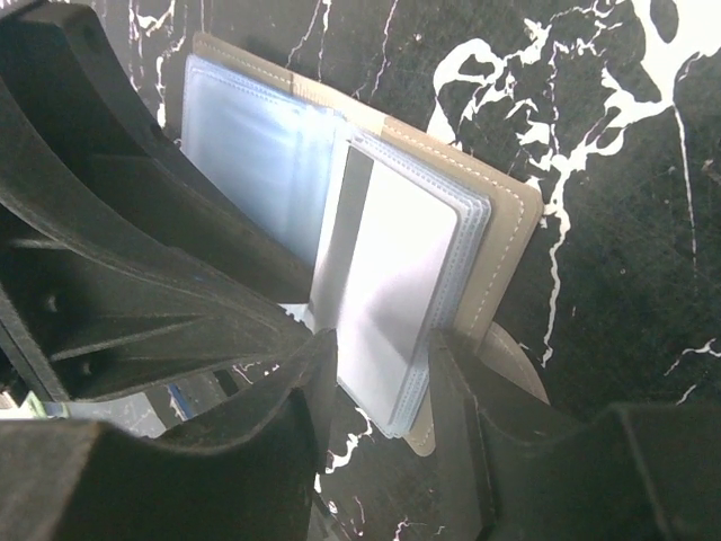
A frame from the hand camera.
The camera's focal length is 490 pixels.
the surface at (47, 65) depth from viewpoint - 14.3 centimetres.
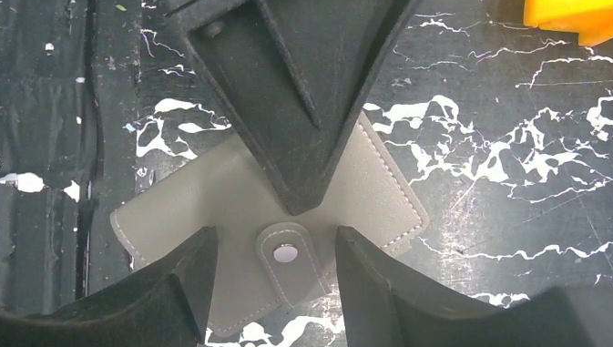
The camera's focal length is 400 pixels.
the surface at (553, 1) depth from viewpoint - 24.5 centimetres.
